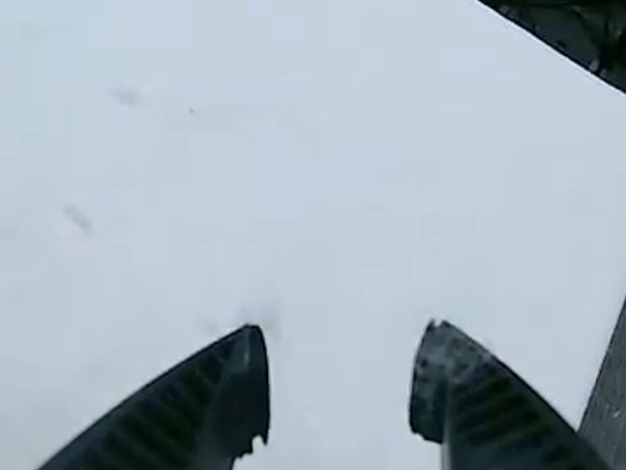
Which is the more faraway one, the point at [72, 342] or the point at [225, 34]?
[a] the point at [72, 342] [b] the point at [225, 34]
b

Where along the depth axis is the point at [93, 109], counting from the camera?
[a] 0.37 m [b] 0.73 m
a

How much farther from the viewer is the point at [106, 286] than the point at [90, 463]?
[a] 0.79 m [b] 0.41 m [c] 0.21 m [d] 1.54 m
c

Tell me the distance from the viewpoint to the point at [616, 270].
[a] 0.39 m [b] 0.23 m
a

